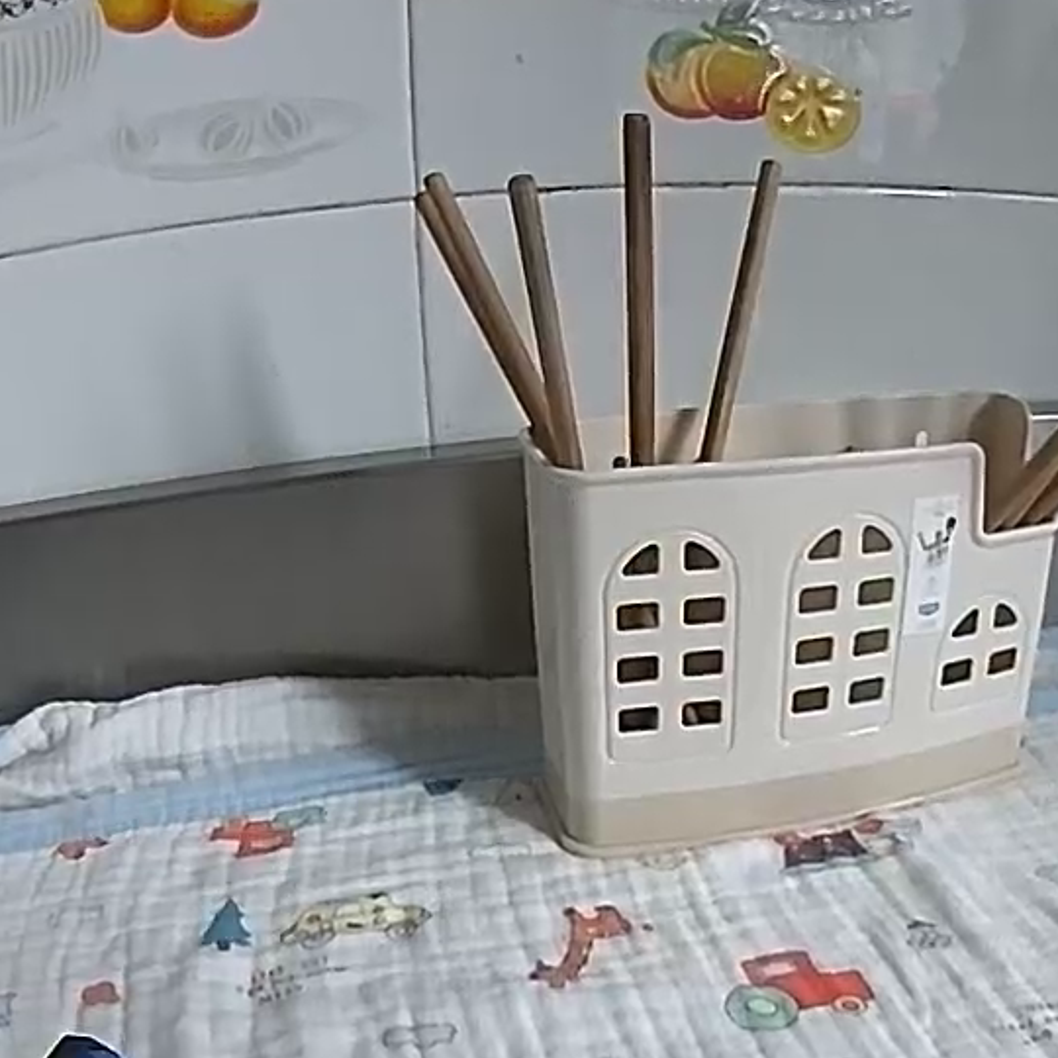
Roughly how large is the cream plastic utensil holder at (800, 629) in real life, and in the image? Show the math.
Actual span ≈ 15.7 cm
Edge pixels: (778, 403), (816, 823)
Apparent span = √((816 − 778)² + (823 − 403)²) = 422 px
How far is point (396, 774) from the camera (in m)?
0.48
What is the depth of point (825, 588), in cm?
40.3
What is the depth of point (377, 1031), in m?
0.35
